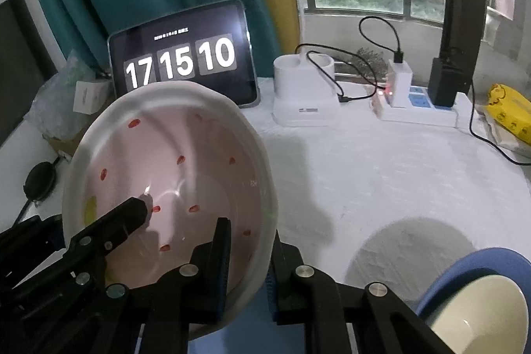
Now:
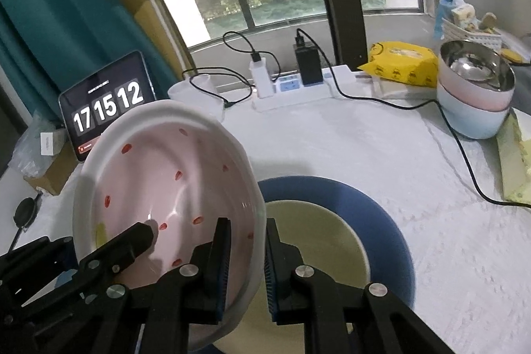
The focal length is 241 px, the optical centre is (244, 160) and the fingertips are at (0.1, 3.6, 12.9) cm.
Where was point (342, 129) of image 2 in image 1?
[471, 171]
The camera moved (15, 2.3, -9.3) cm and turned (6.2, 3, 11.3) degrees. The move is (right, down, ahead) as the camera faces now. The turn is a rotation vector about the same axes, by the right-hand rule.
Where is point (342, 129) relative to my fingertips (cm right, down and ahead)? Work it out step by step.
Match in image 1: (471, 171)
Lens distortion: too large to triangulate
Depth by eye ≈ 32.1 cm
Right of the camera ≈ 14.0 cm
Down from the camera ≈ -4.4 cm
From the fingertips = (right, down, depth) − fingertips = (14.0, -4.4, 32.1) − (0.1, 3.6, 12.9) = (13.9, -8.0, 19.2) cm
Is that point where the fingertips would close? no
